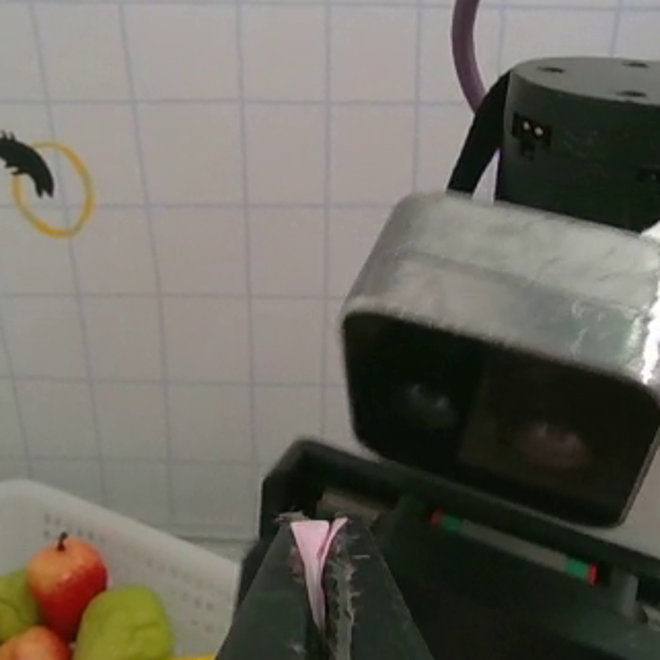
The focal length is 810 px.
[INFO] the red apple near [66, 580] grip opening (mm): 47
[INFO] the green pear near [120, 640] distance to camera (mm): 507
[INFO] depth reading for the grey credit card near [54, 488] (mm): No grey credit card in this image.
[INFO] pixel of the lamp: Not in the image.
